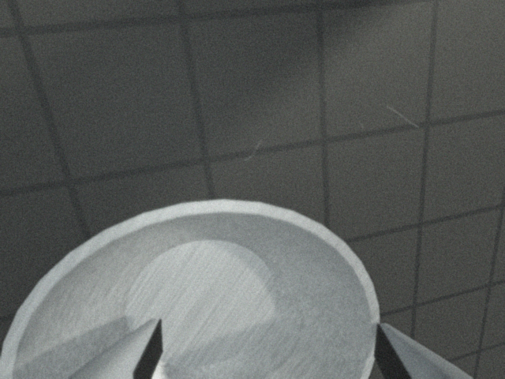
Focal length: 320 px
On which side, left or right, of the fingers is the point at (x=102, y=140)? left
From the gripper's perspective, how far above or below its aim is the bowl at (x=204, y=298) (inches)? up: 0.1 inches
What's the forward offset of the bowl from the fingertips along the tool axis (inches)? approximately 0.7 inches
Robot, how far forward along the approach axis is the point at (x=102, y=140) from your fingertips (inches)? approximately 0.4 inches
